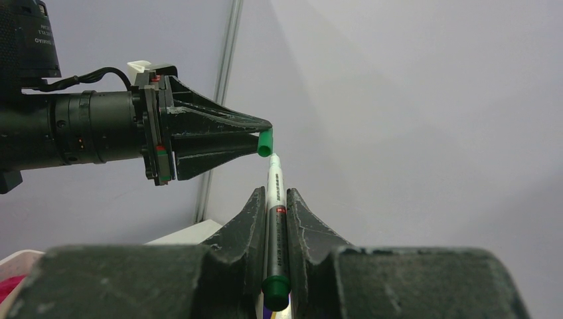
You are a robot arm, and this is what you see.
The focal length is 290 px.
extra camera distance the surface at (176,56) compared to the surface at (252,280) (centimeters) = 72.0
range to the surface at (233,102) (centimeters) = 96.3
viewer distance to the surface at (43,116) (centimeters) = 20.3
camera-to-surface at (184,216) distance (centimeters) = 102.2
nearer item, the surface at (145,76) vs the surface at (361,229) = surface at (145,76)
